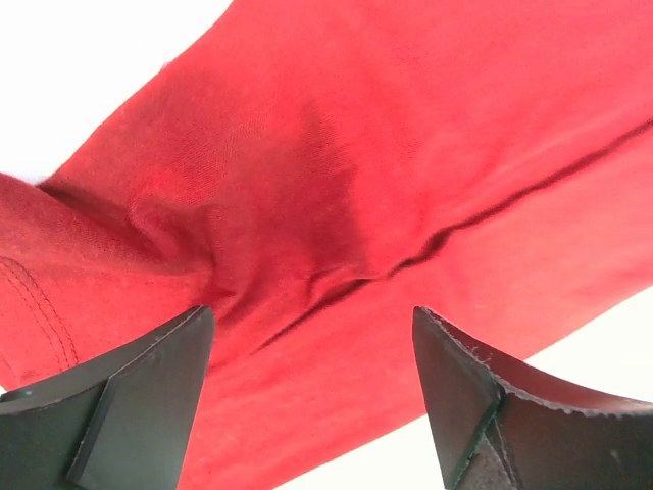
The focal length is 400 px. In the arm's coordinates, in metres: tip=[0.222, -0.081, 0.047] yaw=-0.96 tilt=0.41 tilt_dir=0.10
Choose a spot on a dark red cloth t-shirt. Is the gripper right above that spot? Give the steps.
Dark red cloth t-shirt: pixel (339, 165)
Where the gripper would land: (295, 258)
Gap right in the picture ≈ 0.020 m
Gap up in the picture ≈ 0.042 m
Picture right, in the arm's axes = (cos(yaw), sin(yaw)) = (cos(-0.96), sin(-0.96)) = (0.574, -0.819)
Picture up, in the arm's axes = (-sin(yaw), cos(yaw)) = (0.819, 0.574)
Move = gap right * picture right + gap up * picture up = 0.020 * (0.574, -0.819) + 0.042 * (0.819, 0.574) = (0.046, 0.008) m
New position = tip + move = (0.222, -0.081) + (0.046, 0.008) = (0.268, -0.073) m
Distance to move = sqrt(0.046^2 + 0.008^2) = 0.047 m
Lined up (within 0.02 m)? 0.047 >= 0.02, so no
